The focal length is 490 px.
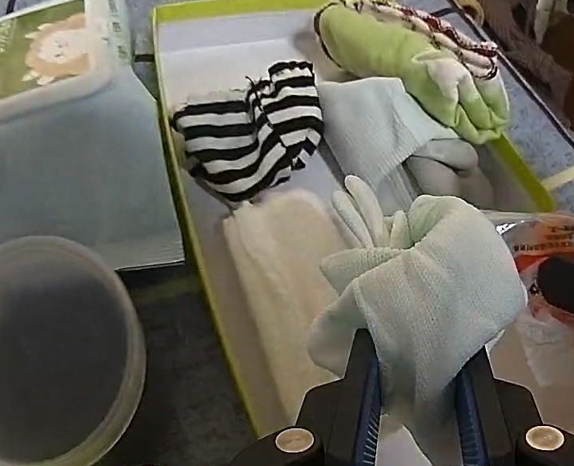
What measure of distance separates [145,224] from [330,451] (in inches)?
4.60

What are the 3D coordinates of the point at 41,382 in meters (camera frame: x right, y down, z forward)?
(-0.072, 0.041, 0.123)

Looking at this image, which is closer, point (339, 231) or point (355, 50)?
point (339, 231)

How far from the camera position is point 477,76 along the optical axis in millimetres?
189

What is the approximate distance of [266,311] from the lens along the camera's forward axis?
173mm

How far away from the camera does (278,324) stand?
0.17 metres

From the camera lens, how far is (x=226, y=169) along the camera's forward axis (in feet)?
0.67

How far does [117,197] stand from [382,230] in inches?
3.77

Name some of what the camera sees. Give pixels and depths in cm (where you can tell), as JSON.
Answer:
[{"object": "wipes pack", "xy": [55, 132], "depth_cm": 15.6}, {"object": "pale blue cloth", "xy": [371, 132], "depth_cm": 20.8}, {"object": "flat white cloth", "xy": [275, 276], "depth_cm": 18.0}, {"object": "round tub", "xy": [39, 348], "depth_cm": 12.9}, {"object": "striped socks", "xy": [247, 140], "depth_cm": 20.9}, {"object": "green box", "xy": [169, 132]}]

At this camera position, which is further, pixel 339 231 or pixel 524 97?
pixel 524 97

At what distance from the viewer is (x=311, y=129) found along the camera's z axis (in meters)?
0.22

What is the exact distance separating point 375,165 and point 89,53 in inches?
5.07

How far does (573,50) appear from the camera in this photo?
2.864 ft

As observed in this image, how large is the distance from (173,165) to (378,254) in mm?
106

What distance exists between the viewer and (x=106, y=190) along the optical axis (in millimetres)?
166

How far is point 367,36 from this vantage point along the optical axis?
227 millimetres

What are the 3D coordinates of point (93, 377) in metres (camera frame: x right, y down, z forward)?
(-0.055, 0.039, 0.124)

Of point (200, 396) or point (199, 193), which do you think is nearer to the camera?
point (200, 396)
